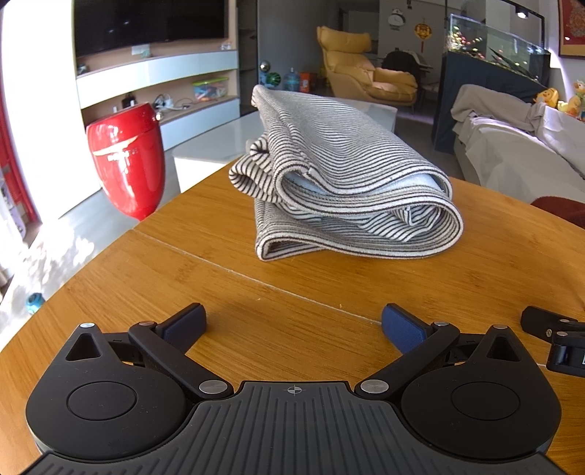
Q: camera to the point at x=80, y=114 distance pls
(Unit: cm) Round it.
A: It's about 112cm away.
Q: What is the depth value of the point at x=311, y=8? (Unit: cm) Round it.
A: About 327cm from the camera.
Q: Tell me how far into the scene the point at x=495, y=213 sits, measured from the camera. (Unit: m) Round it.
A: That's 0.25m.
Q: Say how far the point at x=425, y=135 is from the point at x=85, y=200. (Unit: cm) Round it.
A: Close to 294cm.
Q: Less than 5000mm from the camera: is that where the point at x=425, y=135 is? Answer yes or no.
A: yes
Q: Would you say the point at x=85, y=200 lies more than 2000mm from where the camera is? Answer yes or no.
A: no
